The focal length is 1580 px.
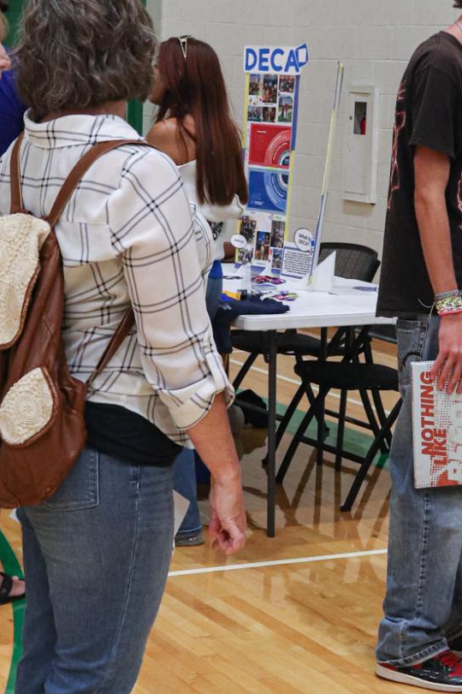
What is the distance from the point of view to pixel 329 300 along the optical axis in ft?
17.6

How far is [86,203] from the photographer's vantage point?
87.8 inches

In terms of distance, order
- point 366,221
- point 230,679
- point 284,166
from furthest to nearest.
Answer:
point 366,221 → point 284,166 → point 230,679

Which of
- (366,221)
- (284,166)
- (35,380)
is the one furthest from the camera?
(366,221)

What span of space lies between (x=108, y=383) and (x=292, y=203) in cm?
804

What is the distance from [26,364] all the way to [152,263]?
0.23 m

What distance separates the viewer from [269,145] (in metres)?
5.83

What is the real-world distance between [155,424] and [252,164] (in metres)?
3.66

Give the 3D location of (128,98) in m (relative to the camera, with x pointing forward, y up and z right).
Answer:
(2.24, 0.35, -0.14)

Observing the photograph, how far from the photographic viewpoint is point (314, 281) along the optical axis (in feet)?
18.5

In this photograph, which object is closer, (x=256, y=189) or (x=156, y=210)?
(x=156, y=210)

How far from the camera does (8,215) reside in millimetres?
2304

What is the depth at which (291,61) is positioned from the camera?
5.90 m

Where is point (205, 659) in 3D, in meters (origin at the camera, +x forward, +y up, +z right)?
(3.89, -0.77, -0.06)

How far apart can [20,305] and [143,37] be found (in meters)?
0.44

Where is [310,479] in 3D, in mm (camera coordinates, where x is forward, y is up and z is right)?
(5741, -483, 289)

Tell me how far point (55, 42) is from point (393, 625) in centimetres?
198

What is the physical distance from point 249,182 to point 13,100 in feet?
6.78

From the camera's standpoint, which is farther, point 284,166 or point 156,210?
point 284,166

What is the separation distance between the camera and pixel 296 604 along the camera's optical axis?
14.3 feet

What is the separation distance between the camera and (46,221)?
228 centimetres

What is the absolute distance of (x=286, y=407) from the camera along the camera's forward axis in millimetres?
6784
